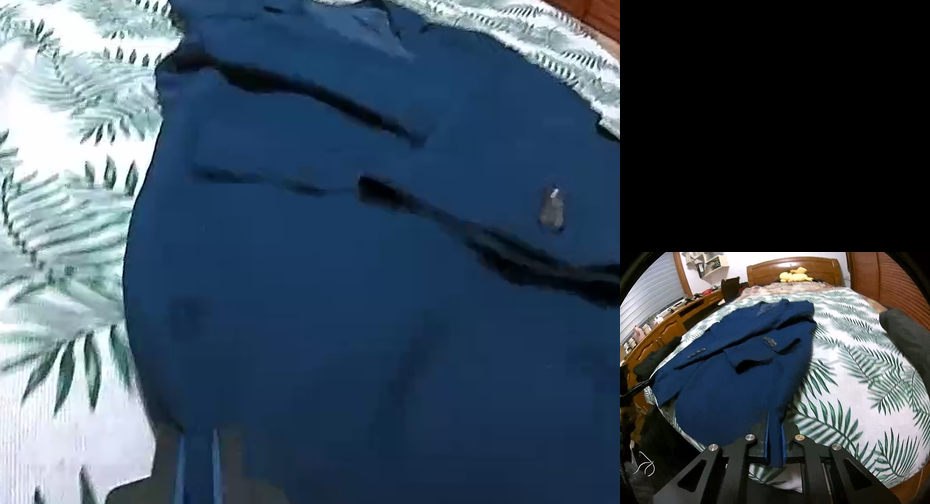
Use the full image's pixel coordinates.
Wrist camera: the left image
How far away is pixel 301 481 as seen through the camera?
0.409ft

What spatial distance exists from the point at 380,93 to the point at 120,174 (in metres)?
0.200

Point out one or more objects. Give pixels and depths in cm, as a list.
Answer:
- navy blue suit jacket (460, 265): 21.5 cm

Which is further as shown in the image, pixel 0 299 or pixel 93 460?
pixel 0 299

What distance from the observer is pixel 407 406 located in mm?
148

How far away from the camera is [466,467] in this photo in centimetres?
13.5

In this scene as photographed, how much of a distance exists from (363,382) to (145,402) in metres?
0.061

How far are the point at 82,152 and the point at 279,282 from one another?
0.148 m

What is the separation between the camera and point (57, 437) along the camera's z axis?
12.1 centimetres

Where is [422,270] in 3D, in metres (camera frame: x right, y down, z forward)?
(0.043, 0.007, 0.207)

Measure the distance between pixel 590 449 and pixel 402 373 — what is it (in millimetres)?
66

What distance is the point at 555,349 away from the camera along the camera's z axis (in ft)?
0.582

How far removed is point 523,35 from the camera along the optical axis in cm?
80.0

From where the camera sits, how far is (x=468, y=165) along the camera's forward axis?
307 mm

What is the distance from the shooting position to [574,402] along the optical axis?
0.157 m

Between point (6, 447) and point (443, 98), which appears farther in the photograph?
point (443, 98)

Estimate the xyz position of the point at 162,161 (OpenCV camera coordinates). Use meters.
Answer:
(-0.067, -0.043, 0.245)

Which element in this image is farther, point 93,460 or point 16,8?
point 16,8
